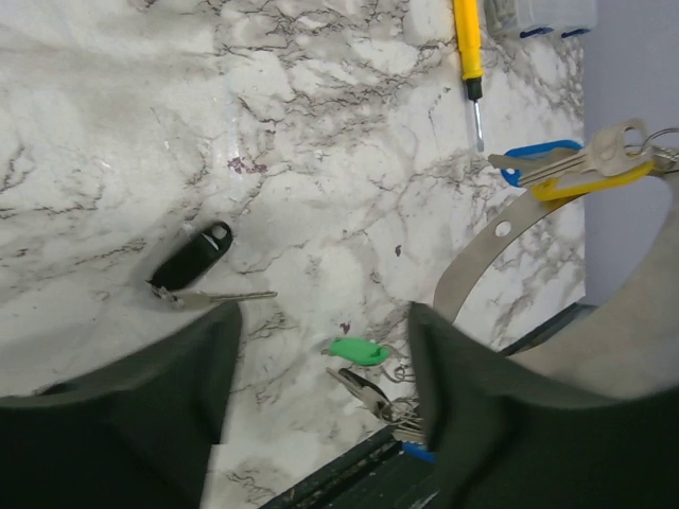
Work out how far the gripper fingertips are from the yellow screwdriver. (Unit: m) Digits only.

0.334

Work out how far the gripper fingertips are from the black-capped key. (Unit: m) Digits only.

0.093

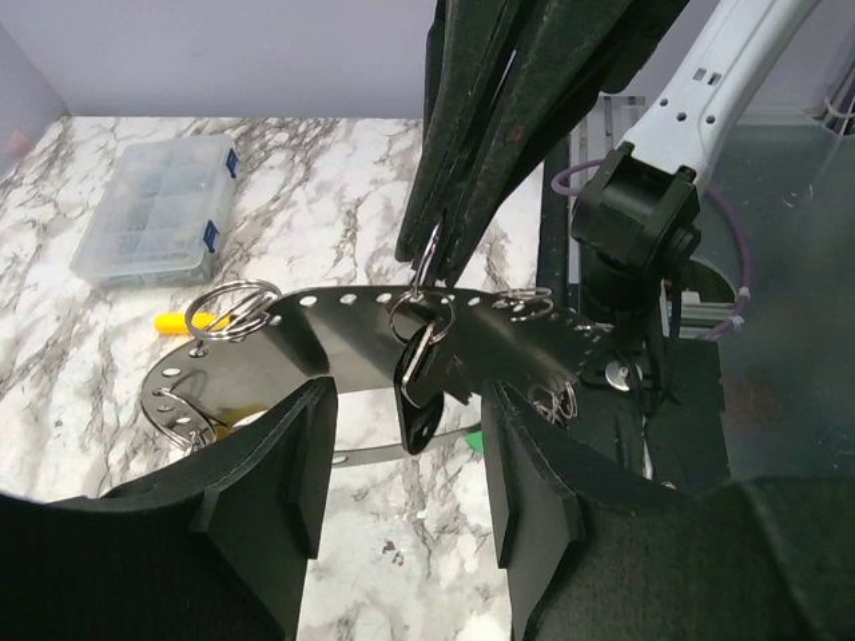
Work out how far the gripper fingertips are from the key at <425, 361>. (Unit: m) Digits only.

0.010

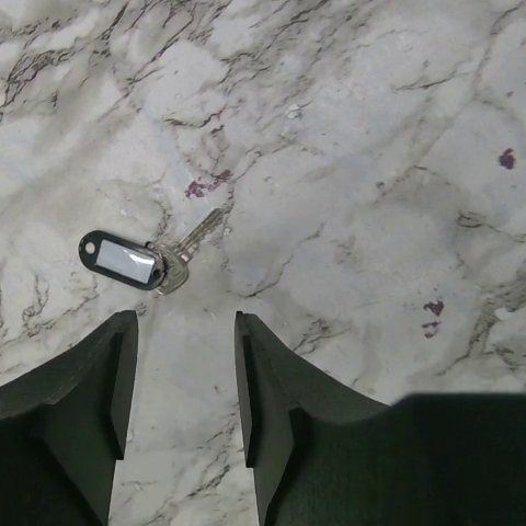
Work out how far the gripper fingertips are from the small key at <175, 254>. (Unit: m) Digits only.

0.080

